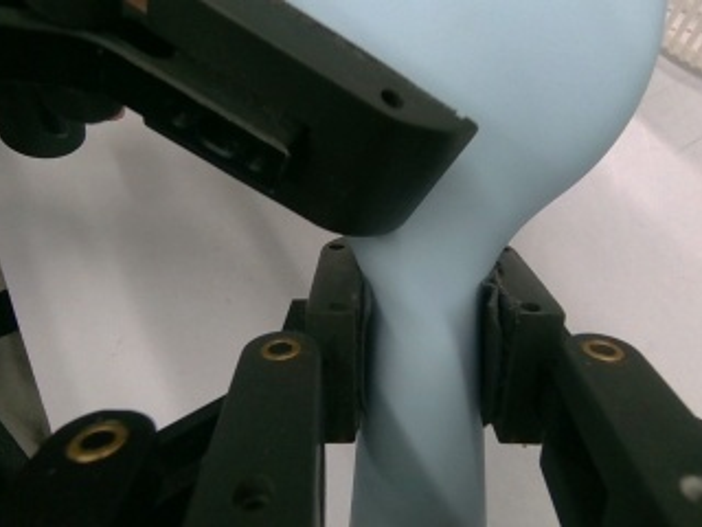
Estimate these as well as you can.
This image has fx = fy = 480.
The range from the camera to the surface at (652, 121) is 215 millimetres.
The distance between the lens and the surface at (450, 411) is 85 millimetres.
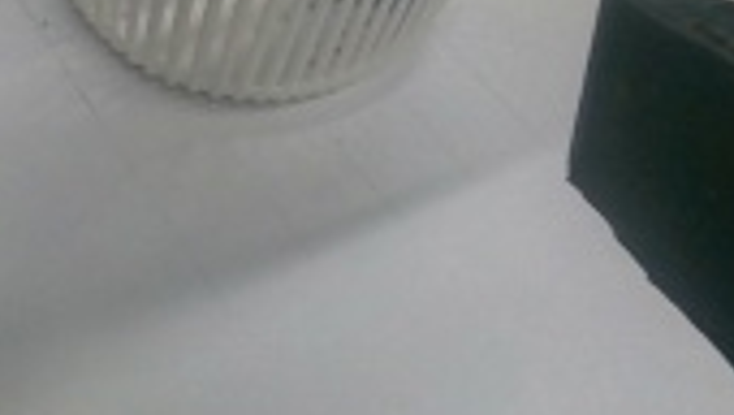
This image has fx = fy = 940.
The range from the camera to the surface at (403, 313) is 255 millimetres.
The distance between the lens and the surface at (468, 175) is 290 millimetres.
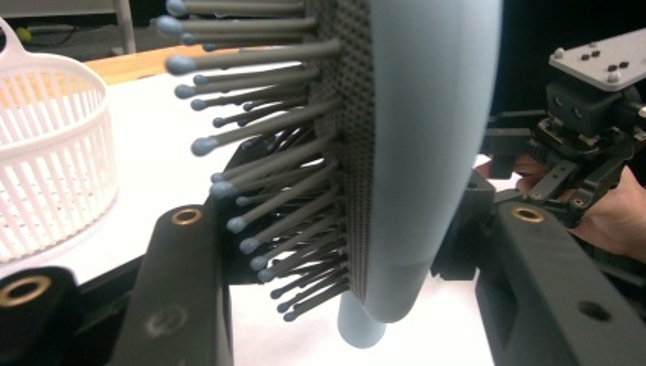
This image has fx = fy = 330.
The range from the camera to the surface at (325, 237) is 86 millimetres.
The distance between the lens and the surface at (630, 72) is 199 millimetres.
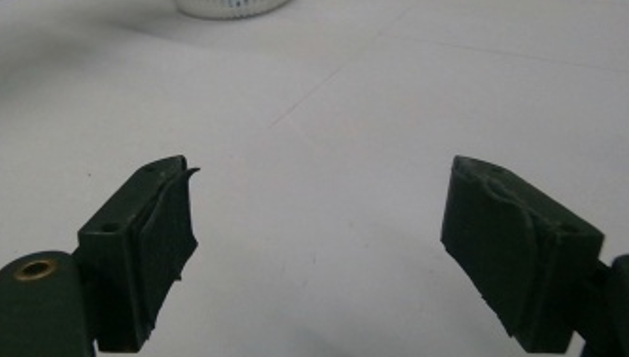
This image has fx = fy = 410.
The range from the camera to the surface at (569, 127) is 212 millimetres.
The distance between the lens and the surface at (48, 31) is 382 millimetres.
